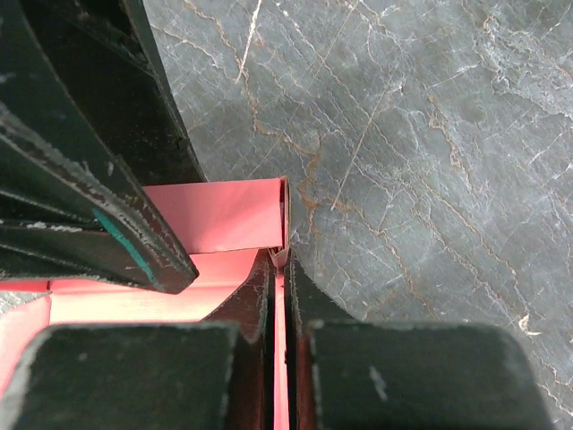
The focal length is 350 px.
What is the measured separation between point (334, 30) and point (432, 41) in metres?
0.057

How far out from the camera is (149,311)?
17.2cm

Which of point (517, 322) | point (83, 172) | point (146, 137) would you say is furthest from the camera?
point (517, 322)

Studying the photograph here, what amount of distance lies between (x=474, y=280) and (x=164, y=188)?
0.162 m

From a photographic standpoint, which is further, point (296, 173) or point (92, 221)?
point (296, 173)

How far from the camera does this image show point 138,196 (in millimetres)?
81

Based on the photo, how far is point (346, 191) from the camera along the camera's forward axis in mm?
189

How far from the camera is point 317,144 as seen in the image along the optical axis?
0.192 meters

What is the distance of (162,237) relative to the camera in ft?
0.296

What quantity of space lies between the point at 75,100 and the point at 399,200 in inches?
6.03

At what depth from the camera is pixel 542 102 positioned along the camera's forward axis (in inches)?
7.64

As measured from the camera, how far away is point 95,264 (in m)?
0.092

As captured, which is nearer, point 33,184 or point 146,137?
point 33,184

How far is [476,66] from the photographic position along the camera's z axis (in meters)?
0.197

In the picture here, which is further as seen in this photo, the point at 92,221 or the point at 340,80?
the point at 340,80

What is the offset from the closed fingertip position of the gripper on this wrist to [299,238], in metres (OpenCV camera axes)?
(0.010, -0.006, 0.037)

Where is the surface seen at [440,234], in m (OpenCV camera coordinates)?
(0.083, 0.010, 0.187)

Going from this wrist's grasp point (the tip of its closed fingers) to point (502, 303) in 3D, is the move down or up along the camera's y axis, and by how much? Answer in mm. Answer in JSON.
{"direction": "down", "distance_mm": 28}

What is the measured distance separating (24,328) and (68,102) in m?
0.163

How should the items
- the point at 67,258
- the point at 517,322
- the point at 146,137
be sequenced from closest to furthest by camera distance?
the point at 67,258 < the point at 146,137 < the point at 517,322

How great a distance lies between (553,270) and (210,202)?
0.185m

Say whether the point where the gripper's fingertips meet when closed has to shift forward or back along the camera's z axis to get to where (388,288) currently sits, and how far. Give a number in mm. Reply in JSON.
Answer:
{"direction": "forward", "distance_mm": 34}

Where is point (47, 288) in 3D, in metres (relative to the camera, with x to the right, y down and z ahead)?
(-0.119, 0.036, 0.173)

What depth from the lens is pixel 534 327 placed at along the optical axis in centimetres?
18.1

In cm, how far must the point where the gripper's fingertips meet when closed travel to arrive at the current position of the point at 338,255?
4.8

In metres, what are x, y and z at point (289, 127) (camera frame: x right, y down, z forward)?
(0.003, -0.048, 0.193)

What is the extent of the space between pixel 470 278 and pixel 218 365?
185 millimetres
